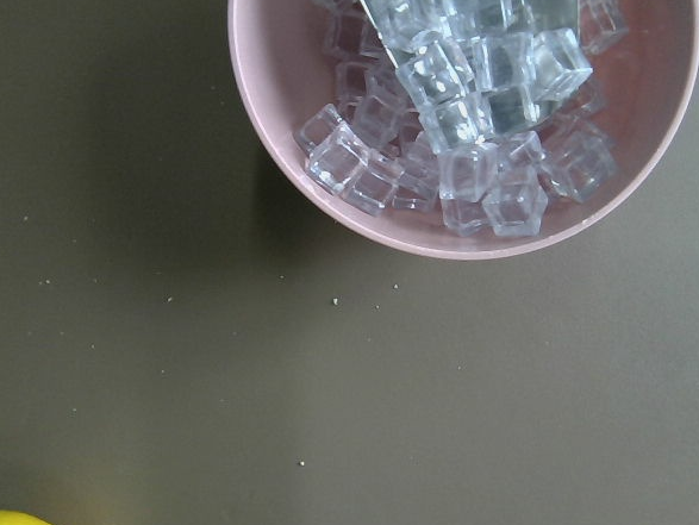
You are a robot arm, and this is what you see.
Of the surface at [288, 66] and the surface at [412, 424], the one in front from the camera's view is the surface at [288, 66].
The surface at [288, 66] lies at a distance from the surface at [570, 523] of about 31.4 centimetres.
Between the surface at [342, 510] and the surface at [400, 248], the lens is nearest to the surface at [400, 248].
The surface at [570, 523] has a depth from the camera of 33.6 centimetres.
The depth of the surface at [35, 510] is 34.4 centimetres.
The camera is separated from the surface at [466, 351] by 33.2 centimetres.
